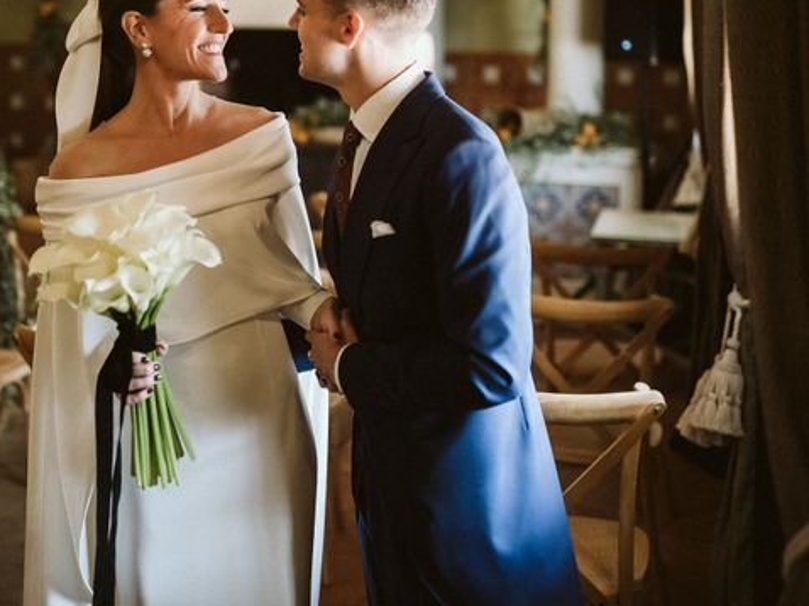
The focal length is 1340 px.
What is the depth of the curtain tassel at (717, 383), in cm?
310.7
